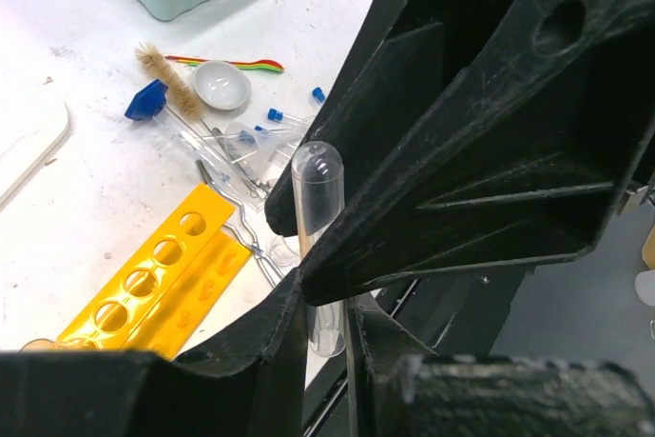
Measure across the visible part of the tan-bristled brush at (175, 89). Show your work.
True size: about 10.0 cm
Opposite edges: (139, 47), (199, 118)
Size in the image = sqrt((199 - 139)^2 + (118 - 47)^2) = 93 px
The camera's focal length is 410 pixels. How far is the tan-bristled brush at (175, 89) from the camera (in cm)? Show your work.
Distance = focal length * true size / size in the image = 410 * 10.0 / 93 = 44.1 cm
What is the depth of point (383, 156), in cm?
12.1
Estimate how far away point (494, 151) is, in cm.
9.1
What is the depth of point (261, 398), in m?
0.060
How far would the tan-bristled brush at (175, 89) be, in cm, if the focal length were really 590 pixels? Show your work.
Distance = focal length * true size / size in the image = 590 * 10.0 / 93 = 63.4 cm
